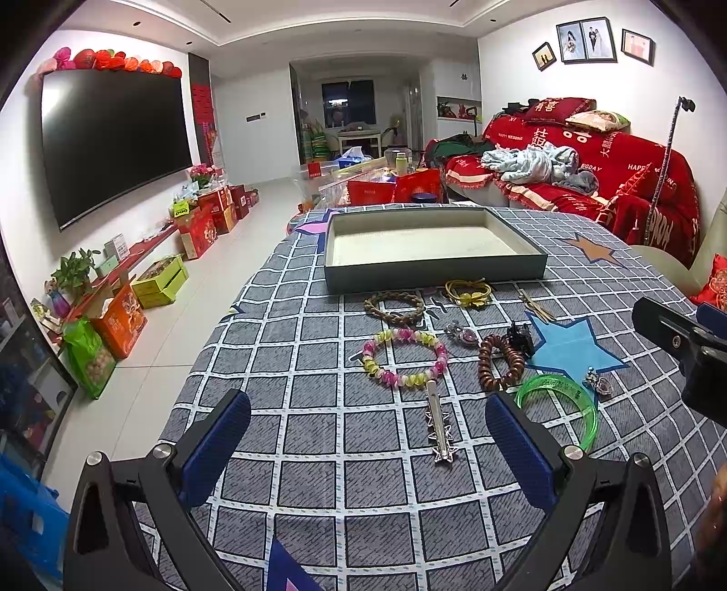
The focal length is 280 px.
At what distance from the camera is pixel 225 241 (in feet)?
7.212

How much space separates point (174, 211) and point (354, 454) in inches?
111.18

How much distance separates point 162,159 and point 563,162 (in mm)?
3234

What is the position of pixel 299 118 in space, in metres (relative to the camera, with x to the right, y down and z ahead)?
(-1.235, -3.519, 4.146)

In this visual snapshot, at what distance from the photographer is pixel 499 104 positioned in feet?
8.050

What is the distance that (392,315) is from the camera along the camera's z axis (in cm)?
27.7

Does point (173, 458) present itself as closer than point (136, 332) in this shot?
Yes

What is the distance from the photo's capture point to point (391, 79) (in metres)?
4.304

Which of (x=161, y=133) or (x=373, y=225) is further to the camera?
(x=161, y=133)

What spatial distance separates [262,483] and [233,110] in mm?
5335

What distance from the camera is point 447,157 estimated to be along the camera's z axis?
248.8 centimetres

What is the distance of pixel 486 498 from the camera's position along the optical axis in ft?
0.436

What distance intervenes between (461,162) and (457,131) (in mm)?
2697

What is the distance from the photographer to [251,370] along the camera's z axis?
0.776 ft

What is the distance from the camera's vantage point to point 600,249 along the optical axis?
412 mm

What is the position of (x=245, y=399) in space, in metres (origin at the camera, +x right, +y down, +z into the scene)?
(-0.049, 0.035, 0.101)

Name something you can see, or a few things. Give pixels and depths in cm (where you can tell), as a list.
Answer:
- beaded bracelet [405, 359]
- star hair clip [440, 432]: 17.1 cm

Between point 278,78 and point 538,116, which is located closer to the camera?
point 538,116
